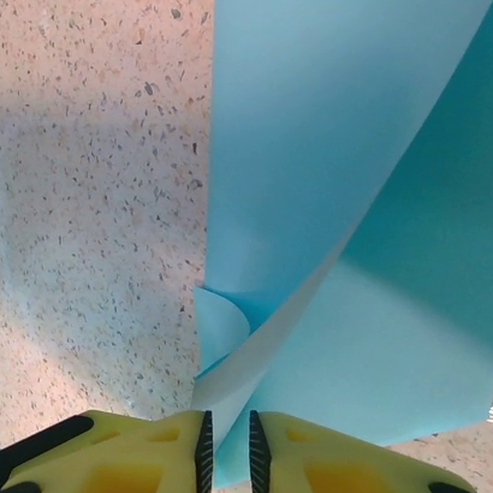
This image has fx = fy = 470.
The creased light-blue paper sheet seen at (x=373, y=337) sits 5.4 cm from the gripper's fingertips.
